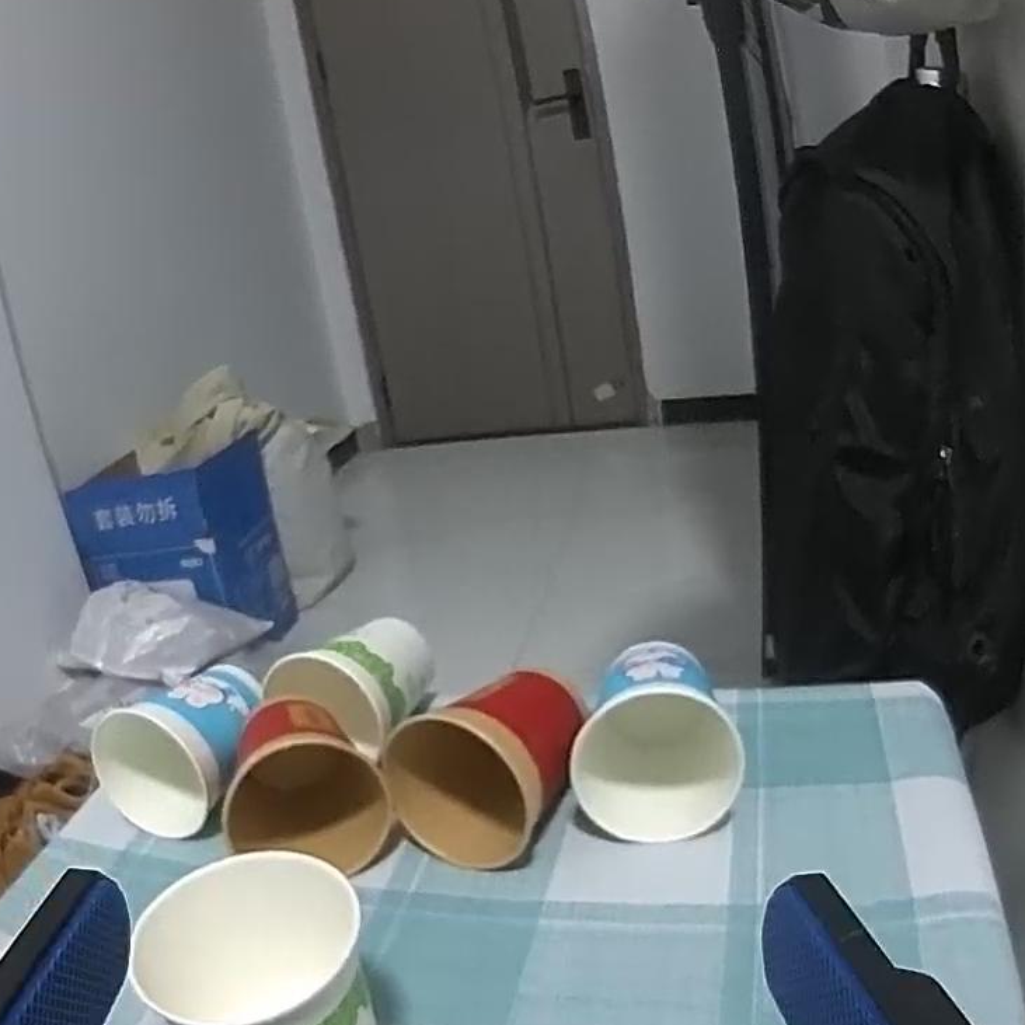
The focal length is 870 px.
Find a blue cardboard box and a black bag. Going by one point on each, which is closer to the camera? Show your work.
Blue cardboard box: at (197, 523), depth ≈ 132.4 cm
Black bag: at (898, 410), depth ≈ 42.5 cm
Depths: 42.5 < 132.4
Closer: black bag
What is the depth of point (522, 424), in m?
2.52
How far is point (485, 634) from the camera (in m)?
1.46
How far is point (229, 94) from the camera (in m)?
1.86
